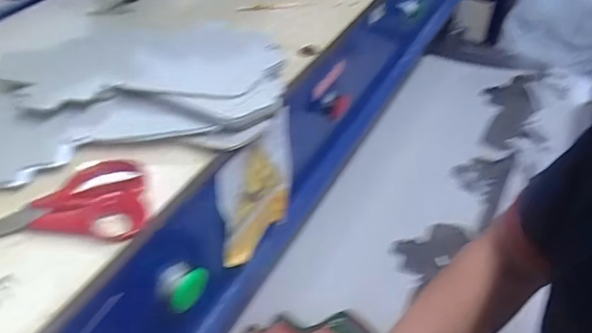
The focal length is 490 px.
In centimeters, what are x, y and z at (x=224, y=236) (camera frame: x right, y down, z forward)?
(-7.7, 7.5, 52.4)

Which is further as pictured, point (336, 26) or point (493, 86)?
point (493, 86)

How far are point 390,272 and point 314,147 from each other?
1.025ft

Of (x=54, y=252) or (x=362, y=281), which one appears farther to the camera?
(x=362, y=281)

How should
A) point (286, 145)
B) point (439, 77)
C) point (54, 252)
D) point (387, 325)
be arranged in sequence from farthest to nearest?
point (439, 77) → point (387, 325) → point (286, 145) → point (54, 252)

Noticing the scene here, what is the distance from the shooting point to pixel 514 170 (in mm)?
922

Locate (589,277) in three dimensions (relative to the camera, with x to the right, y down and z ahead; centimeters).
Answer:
(28.7, 10.9, 47.8)

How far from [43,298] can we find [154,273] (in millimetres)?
113

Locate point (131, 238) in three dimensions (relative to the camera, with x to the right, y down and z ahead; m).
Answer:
(-0.133, 0.058, 0.396)

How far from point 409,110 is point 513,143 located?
212mm

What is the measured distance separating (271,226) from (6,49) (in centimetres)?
44.4

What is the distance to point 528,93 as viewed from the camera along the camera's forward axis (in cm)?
111.4

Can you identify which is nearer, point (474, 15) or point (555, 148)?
point (555, 148)

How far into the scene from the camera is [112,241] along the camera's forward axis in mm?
397

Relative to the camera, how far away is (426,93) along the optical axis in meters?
1.050

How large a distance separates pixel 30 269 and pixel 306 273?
0.527 m

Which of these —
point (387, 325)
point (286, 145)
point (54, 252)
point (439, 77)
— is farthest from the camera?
point (439, 77)

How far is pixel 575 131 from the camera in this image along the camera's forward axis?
3.379ft

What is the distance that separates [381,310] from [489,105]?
0.522 meters

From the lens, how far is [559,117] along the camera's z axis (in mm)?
1055

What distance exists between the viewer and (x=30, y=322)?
347mm

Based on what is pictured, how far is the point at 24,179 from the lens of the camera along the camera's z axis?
0.438 m

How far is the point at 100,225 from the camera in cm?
40.6
